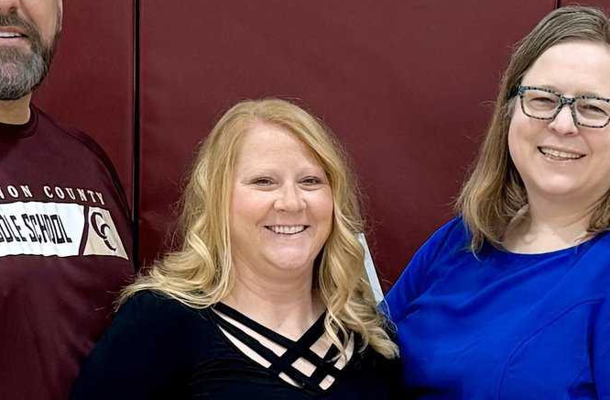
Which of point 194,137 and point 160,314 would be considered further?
point 194,137

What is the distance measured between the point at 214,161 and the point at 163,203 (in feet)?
1.57

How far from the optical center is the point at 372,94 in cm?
202

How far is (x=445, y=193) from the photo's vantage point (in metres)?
2.03

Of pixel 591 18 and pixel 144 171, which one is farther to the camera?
pixel 144 171

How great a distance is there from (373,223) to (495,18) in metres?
0.45

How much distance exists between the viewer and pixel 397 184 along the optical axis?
2.04 meters

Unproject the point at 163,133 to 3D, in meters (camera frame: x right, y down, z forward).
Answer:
(-0.27, -0.12, 2.05)

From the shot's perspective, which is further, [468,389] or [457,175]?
[457,175]

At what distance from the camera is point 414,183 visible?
2.04 meters

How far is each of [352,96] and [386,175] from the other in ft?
0.53

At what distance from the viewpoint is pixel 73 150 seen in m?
1.82

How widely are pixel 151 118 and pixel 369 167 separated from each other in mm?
422

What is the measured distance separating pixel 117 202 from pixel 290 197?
0.42 meters

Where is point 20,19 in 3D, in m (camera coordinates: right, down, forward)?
(-0.44, -0.28, 1.73)

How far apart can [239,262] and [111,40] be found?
67 centimetres

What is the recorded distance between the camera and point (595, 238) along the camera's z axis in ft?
5.04

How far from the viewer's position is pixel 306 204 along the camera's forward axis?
1.56 metres

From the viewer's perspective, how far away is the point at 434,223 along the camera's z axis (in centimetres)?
204

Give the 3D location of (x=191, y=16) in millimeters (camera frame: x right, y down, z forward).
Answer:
(-209, -341, 2042)

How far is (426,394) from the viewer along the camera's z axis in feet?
5.19
